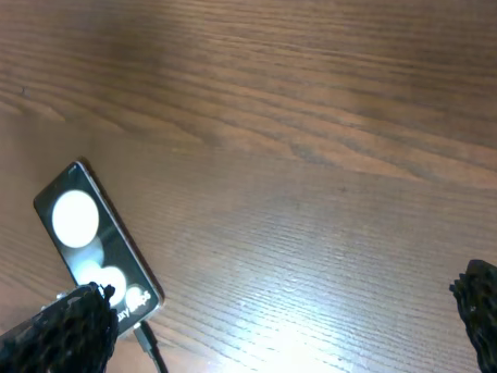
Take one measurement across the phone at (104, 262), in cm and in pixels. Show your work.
Real span ~ 16.2 cm
Opposite edges: (55, 179), (139, 321)
Span in pixels = sqrt((139 - 55)**2 + (321 - 179)**2) = 165 px
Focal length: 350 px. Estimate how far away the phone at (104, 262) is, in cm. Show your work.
Depth = focal length * real span / span in pixels = 350 * 16.2 / 165 = 34.4 cm
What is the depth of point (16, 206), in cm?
36.9
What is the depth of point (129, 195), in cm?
33.1
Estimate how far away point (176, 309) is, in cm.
31.0
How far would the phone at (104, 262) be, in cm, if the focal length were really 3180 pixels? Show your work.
Depth = focal length * real span / span in pixels = 3180 * 16.2 / 165 = 312.2 cm
